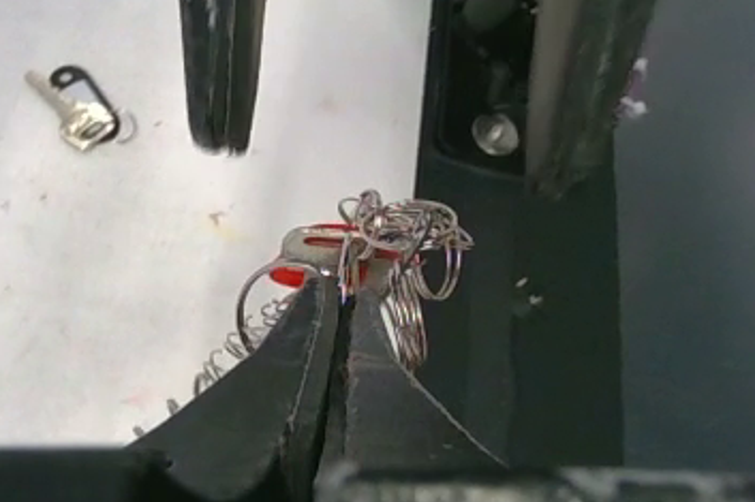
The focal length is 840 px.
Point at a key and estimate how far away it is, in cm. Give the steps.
Pixel: (84, 122)
Edge pixels: (32, 70), (99, 137)
Size in the image = sqrt((99 - 32)**2 + (137 - 70)**2) = 95 px
Physical size ~ 5.1 cm
Distance = focal length * physical size / size in the image = 840 * 5.1 / 95 = 45.1 cm
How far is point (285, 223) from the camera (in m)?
0.45
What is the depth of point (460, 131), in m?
0.50
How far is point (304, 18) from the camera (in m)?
0.51
